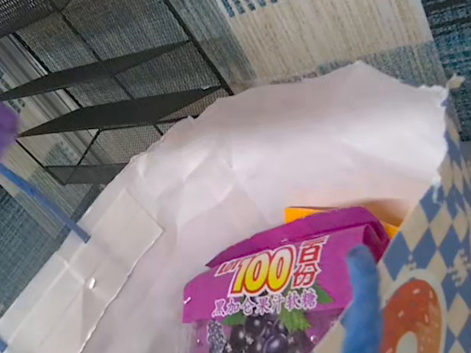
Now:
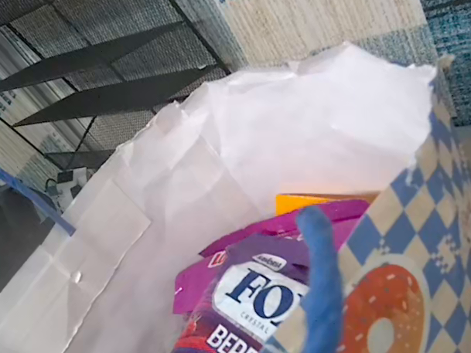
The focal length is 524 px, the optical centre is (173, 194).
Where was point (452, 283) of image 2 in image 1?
[464, 295]
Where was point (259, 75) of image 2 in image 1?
[271, 92]
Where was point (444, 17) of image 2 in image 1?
[450, 34]
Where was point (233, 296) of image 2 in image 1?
moved
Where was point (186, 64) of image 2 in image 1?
[194, 76]
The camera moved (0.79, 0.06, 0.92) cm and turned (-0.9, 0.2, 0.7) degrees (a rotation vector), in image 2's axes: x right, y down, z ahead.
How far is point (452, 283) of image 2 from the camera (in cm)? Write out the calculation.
Same point in image 1: (464, 295)
Lens distortion: small, but non-square pixels can throw off triangulation
Depth ≈ 18.6 cm
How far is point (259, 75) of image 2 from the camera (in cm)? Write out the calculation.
Same point in image 1: (271, 92)
Lens distortion: small, but non-square pixels can throw off triangulation
Depth ≈ 27.3 cm
